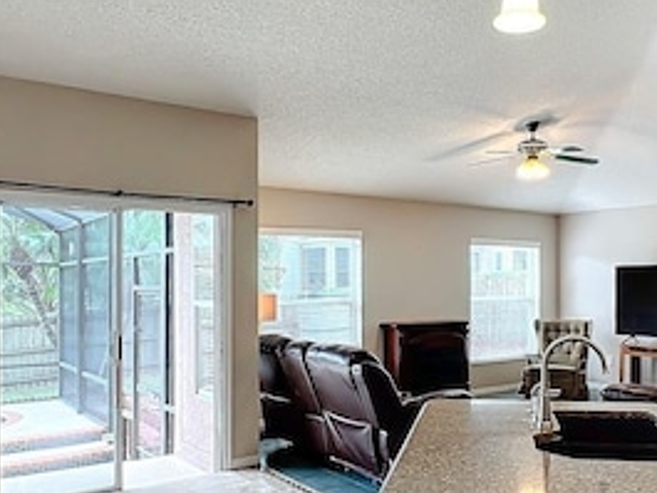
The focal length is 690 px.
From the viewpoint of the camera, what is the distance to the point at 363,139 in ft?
20.2

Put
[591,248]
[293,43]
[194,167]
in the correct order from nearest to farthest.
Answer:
[293,43]
[194,167]
[591,248]

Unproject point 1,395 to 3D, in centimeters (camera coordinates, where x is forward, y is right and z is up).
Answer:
(468, -199, -95)

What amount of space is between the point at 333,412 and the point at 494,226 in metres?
4.98

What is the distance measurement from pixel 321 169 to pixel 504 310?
3.76 meters

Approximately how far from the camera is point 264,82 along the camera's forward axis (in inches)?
191

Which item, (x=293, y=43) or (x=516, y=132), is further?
(x=516, y=132)

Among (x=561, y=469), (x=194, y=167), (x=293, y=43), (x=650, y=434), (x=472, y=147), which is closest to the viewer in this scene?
(x=561, y=469)

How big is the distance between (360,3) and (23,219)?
8.80ft

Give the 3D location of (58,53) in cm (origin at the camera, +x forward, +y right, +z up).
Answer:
(439, -150, 109)

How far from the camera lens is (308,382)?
16.8 feet

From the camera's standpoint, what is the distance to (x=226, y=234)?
17.8 feet

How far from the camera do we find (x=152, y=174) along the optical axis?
5161 millimetres

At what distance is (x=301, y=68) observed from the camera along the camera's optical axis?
464cm

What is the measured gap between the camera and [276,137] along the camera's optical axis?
6053mm

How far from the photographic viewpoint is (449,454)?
6.13 feet

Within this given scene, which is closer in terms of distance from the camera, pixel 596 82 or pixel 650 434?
pixel 650 434

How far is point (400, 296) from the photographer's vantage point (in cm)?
833

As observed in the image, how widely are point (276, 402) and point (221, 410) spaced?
26.7 inches

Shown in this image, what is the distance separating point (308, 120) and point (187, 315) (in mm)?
1869

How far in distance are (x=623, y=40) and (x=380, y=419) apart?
2.84 m

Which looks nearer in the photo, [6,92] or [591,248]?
[6,92]

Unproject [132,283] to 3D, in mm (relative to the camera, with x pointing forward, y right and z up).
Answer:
(5560, -1426, -302)
